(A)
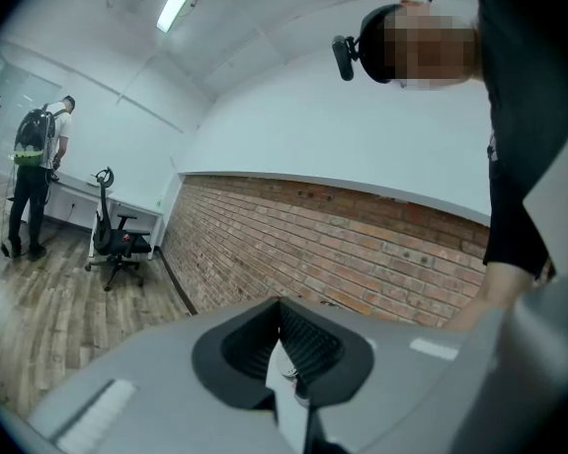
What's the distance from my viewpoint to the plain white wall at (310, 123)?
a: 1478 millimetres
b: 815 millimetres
b
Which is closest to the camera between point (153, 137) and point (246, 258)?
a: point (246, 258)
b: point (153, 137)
a
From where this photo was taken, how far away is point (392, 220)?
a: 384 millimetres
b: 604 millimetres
b
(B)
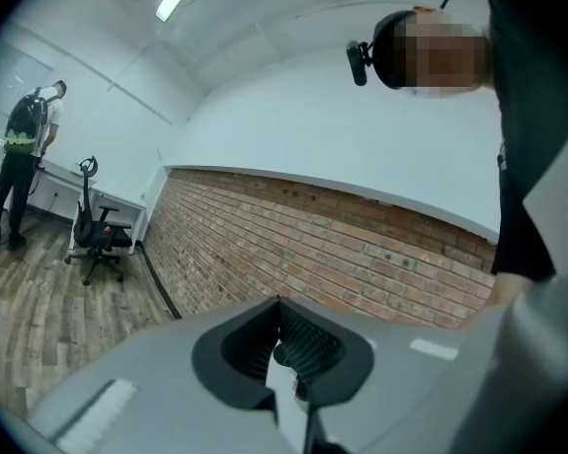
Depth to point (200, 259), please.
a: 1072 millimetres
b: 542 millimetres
a
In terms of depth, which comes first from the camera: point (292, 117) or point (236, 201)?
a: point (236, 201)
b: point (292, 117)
b
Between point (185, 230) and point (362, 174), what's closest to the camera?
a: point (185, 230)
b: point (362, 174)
b
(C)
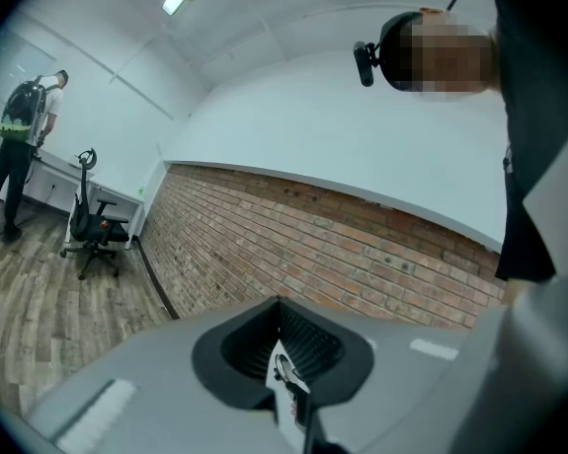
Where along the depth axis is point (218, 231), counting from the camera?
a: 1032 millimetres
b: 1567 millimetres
a
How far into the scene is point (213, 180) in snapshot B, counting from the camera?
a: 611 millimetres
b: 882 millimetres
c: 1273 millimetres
c
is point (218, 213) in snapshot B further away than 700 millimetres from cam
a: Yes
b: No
a
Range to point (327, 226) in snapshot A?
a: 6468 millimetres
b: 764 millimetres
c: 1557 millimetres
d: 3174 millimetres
b
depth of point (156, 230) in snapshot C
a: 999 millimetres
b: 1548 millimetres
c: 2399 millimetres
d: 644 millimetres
b
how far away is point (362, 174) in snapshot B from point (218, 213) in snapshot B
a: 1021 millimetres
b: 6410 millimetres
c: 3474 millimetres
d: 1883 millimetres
a
